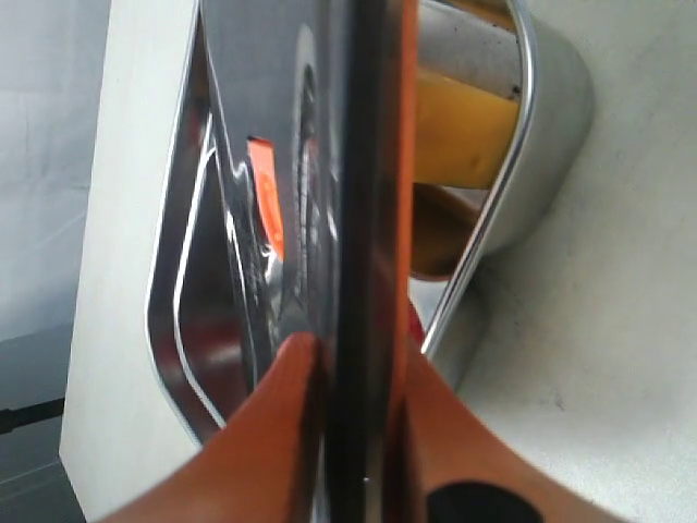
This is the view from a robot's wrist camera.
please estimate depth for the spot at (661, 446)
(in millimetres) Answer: approx. 154 mm
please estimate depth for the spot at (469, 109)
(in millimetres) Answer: approx. 163 mm
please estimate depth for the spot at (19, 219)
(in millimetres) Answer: approx. 557 mm
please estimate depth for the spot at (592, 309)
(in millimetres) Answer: approx. 163 mm
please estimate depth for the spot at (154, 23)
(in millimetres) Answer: approx. 329 mm
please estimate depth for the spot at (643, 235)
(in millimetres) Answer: approx. 151 mm
